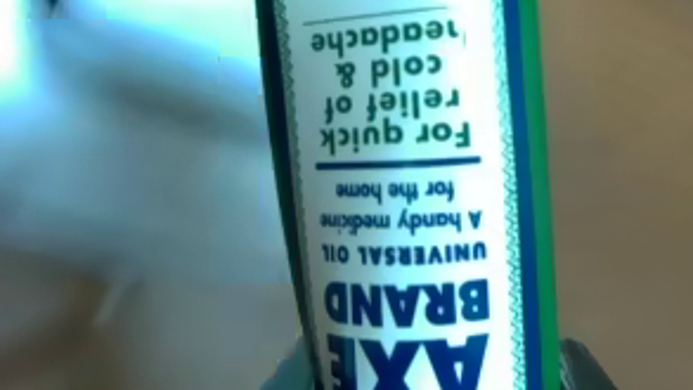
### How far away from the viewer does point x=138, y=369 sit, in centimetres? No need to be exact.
roughly 20 centimetres

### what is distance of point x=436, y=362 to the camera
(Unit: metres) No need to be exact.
roughly 0.07 metres

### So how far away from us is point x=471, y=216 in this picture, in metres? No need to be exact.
roughly 0.07 metres

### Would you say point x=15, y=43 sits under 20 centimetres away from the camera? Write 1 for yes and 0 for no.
1

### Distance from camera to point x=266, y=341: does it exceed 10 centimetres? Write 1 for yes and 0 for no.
1

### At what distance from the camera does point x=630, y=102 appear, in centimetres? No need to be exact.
roughly 28 centimetres

